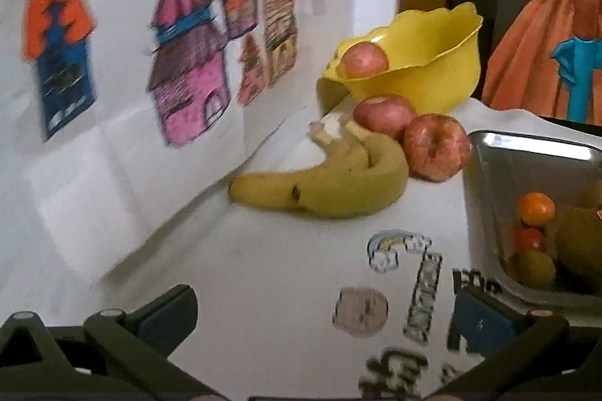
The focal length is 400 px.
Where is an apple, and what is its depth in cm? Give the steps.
Pixel: (438, 146)
Edge pixels: (426, 114), (447, 179)
Apparent size = √((447 − 426)² + (179 − 114)²) = 68 px
True size ≈ 6.3 cm
Distance from the camera = focal length × true size / apparent size = 400 × 6.3 / 68 = 37.1 cm
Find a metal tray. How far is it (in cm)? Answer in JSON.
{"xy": [507, 166], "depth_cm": 41.3}
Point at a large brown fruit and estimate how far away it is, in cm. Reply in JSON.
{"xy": [592, 249], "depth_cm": 23.4}
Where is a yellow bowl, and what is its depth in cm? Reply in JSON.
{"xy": [429, 73], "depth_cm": 40.6}
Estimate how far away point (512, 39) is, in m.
0.773
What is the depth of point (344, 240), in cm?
29.3
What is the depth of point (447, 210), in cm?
33.6
